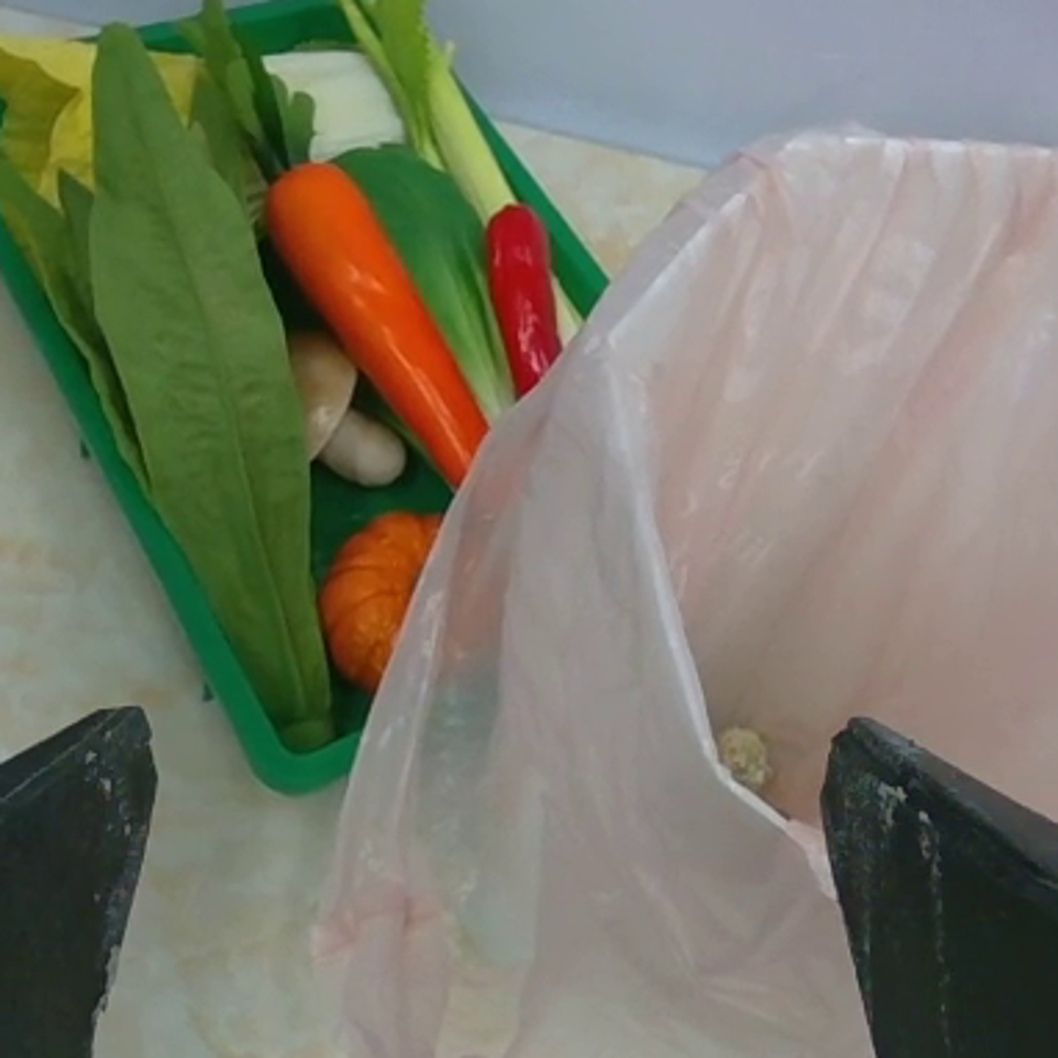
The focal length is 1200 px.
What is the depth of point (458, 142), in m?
0.546
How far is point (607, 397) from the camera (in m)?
0.223
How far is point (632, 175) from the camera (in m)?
0.682
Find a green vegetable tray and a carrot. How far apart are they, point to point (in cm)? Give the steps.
Green vegetable tray: at (289, 23), depth ≈ 58.9 cm
Carrot: at (330, 239), depth ≈ 47.6 cm
Gap across the image ≈ 14.5 cm
Depth gap = 58.9 - 47.6 = 11.3 cm
Total distance = √(gap across the image² + depth gap²) = √(14.5² + 11.3²) = 18.4 cm
